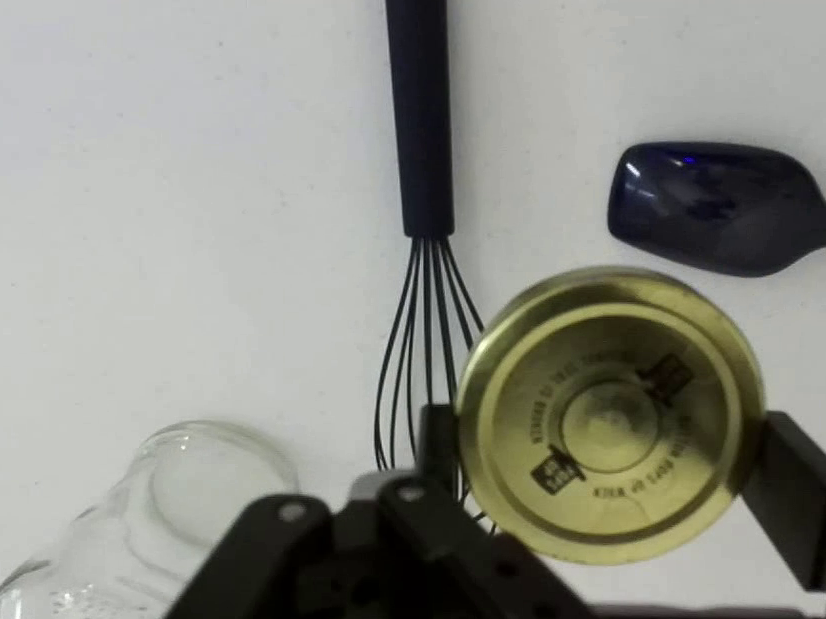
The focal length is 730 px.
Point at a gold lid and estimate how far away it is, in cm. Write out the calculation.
Position in the image: (610, 393)
Edge pixels: (460, 384), (755, 447)
Size in the image = √((755 - 460)² + (447 - 384)²) = 302 px
Real size ≈ 6.6 cm
Depth = focal length · real size / size in the image = 730 · 6.6 / 302 = 16.0 cm
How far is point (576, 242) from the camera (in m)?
0.326
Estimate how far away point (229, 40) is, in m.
0.302
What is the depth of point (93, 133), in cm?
31.8
